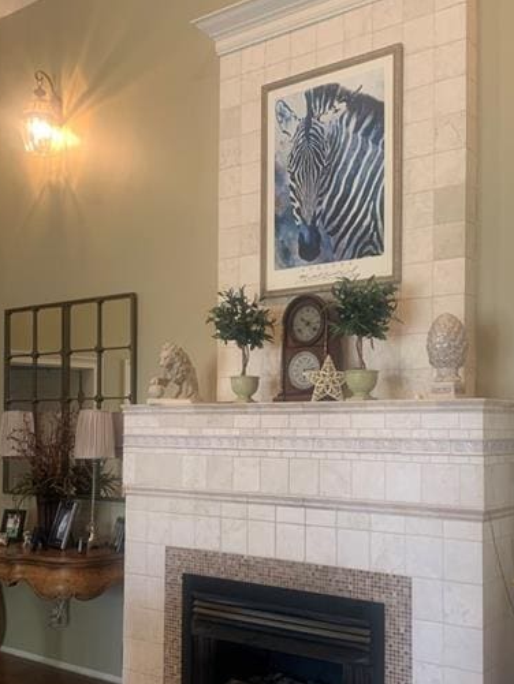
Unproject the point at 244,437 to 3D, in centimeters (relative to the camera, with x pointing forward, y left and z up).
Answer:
(315, 5, -41)

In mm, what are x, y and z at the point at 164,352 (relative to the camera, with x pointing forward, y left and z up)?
(3551, 432, -55)

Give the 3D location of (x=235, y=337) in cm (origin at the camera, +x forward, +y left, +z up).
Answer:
(337, 9, 1)

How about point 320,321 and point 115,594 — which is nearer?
point 320,321

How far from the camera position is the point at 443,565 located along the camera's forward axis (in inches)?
103

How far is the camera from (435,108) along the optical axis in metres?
3.21

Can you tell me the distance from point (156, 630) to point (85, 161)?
2792mm

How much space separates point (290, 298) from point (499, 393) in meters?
1.07

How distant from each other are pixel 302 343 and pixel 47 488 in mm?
1885

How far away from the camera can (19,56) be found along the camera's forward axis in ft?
16.8

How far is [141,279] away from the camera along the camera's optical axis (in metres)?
4.28

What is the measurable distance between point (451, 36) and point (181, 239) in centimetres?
168

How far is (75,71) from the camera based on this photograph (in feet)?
15.7

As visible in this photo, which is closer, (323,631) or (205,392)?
(323,631)

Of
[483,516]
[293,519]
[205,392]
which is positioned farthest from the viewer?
[205,392]

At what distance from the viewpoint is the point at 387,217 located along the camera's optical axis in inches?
129

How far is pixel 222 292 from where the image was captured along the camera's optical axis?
366 centimetres

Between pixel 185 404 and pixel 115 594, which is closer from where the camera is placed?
pixel 185 404

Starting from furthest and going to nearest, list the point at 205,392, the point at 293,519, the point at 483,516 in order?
the point at 205,392 → the point at 293,519 → the point at 483,516

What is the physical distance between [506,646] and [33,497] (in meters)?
3.09

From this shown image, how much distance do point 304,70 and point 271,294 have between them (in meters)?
1.06

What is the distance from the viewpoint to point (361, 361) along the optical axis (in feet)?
10.3

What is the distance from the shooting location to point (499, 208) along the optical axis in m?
3.09
